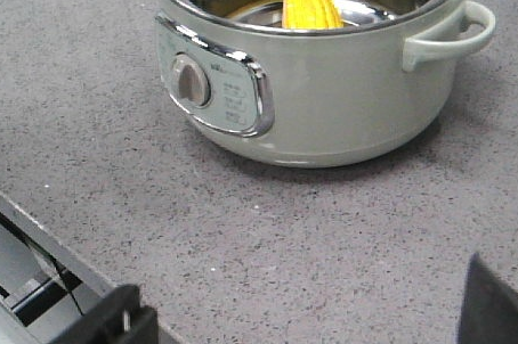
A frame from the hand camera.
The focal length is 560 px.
Operator: Compute the left/right, up/down and forward/back components of the move to the corn at x=309, y=8, in the hand frame. I need it in metres. Positive means right and down and forward.
Robot: 0.007, -0.031, 0.378
Operator: What's the horizontal offset of the round knob from the tool tip in this view? I need it in metres. Positive means right.
Robot: -0.077
Operator: The pot handle at x=420, y=48 - right of the hand or not?
Robot: Yes.
Operator: How far ahead, along the approach direction, is the pot handle at x=420, y=48 from the gripper fingers? I need it in metres.
Robot: 0.272
